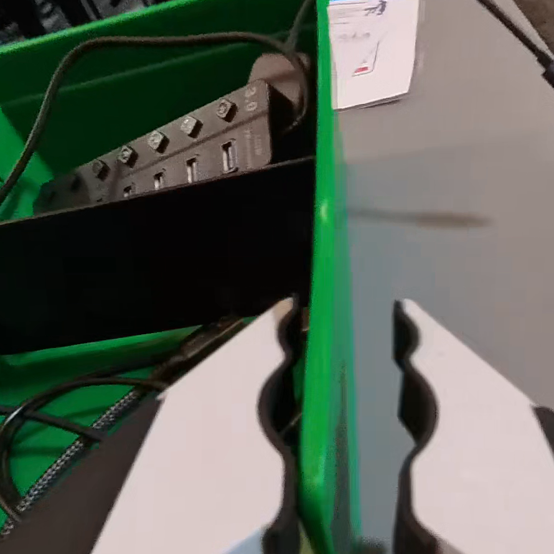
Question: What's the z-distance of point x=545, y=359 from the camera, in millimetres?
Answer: Depth: 185 millimetres.

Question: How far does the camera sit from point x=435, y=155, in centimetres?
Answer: The camera is 30.6 centimetres from point x=435, y=155.

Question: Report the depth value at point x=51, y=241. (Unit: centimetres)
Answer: Close to 21.4 centimetres.

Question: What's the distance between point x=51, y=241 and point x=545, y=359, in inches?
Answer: Around 7.9 inches, point to point.

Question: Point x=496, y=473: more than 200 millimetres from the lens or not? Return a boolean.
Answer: False

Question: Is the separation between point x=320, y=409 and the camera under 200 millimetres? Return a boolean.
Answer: True

